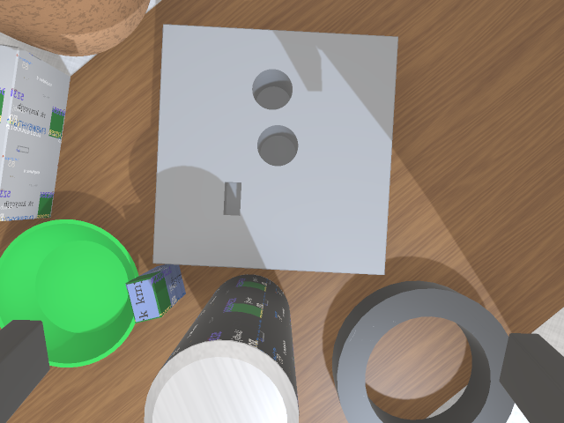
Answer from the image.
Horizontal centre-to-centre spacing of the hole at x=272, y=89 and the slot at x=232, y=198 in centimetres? 6.3 centimeters
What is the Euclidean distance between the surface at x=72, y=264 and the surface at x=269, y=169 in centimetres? 14.5 centimeters
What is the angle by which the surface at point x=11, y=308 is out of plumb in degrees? 31°
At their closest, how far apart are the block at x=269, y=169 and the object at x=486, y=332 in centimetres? 1.9 centimeters
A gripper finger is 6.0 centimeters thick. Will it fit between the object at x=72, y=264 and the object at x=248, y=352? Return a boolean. false
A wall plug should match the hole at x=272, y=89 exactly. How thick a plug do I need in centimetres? 2.2 centimeters
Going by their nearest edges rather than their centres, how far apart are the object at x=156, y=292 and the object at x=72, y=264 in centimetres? 0.4 centimeters
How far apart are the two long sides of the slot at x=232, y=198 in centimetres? 0.9 centimeters
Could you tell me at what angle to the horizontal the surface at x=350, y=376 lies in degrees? 0°
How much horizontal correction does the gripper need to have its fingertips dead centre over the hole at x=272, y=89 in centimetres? 9.6 centimeters
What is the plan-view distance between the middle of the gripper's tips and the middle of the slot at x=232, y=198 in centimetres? 4.4 centimeters
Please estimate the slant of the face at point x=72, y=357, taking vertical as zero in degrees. 27°
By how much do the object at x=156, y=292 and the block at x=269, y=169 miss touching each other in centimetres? 0.5 centimeters
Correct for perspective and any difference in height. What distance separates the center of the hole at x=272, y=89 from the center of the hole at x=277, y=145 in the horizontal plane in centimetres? 3.1 centimeters
